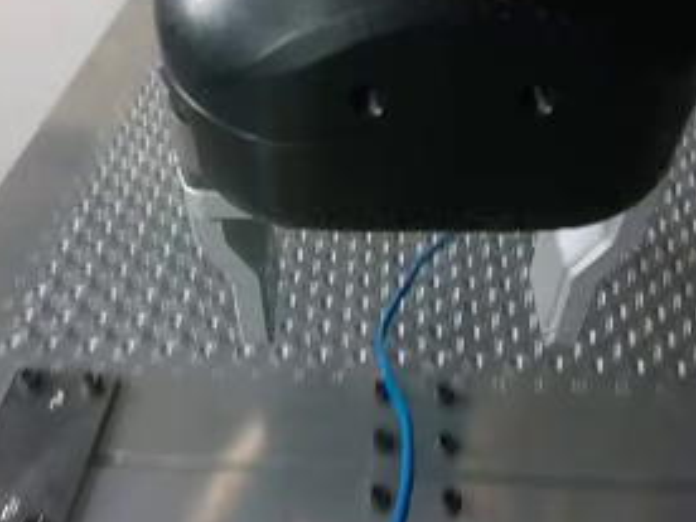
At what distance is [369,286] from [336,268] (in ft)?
0.079

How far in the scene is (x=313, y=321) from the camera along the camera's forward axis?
0.410m

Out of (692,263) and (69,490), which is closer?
(69,490)

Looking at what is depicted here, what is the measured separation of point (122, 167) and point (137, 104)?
89 millimetres

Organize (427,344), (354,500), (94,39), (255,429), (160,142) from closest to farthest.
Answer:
(354,500)
(255,429)
(427,344)
(160,142)
(94,39)

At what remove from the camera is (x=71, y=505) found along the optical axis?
0.321m

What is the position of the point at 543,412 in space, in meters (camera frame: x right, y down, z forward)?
(0.093, 0.072, 0.362)

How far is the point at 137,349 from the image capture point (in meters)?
0.394

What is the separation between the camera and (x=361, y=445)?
1.141ft

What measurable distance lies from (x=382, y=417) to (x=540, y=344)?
0.097 meters

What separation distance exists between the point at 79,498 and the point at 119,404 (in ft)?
0.169

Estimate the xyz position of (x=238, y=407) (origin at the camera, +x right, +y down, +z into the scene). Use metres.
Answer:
(-0.053, 0.070, 0.365)

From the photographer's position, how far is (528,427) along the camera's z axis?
1.166ft

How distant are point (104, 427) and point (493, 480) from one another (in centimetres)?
17.9

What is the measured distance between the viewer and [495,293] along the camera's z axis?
1.401ft

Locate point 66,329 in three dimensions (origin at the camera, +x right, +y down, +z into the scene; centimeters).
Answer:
(-14.9, 3.6, 40.6)

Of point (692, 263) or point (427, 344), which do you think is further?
point (692, 263)

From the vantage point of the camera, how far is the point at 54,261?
449mm

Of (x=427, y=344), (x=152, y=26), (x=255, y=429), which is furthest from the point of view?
(x=152, y=26)

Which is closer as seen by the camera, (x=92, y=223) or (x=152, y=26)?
(x=92, y=223)

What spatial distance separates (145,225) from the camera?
475 millimetres

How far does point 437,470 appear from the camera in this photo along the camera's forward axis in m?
0.337

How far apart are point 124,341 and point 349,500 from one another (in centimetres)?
15.0
